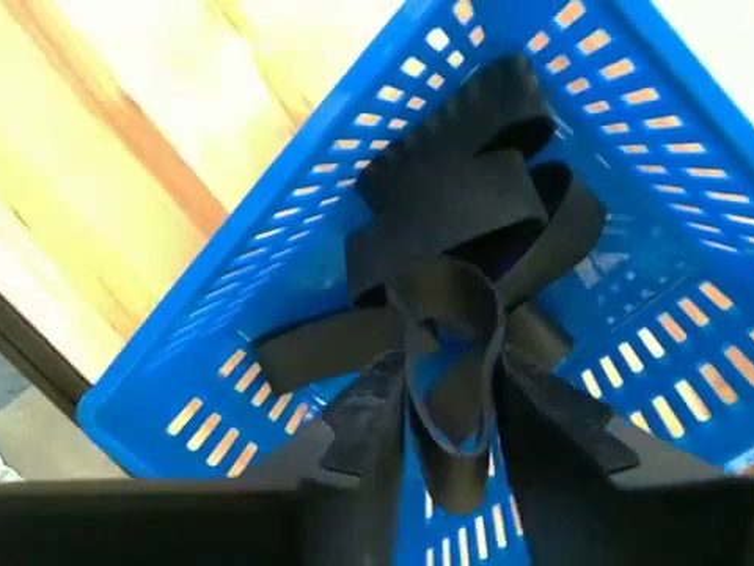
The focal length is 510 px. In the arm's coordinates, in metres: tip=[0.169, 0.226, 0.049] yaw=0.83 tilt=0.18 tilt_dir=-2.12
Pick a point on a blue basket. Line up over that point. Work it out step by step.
Blue basket: pixel (728, 308)
Where the gripper would land: (471, 275)
Gap right in the image ≈ 0.067 m
Gap up in the image ≈ 0.003 m
Image right, in the arm's axes = (cos(yaw), sin(yaw)) = (cos(0.83), sin(0.83)) = (0.675, 0.738)
Image up, in the arm's axes = (-sin(yaw), cos(yaw)) = (-0.738, 0.675)
Move = gap right × image right + gap up × image up = 0.067 × (0.675, 0.738) + 0.003 × (-0.738, 0.675) = (0.043, 0.051) m
Target = tip + move = (0.169, 0.226) + (0.043, 0.051) = (0.212, 0.277) m
Length of the move = √(0.043² + 0.051²) = 0.067 m
Already lined up (within 0.02 m)? 0.067 ≥ 0.02, so no
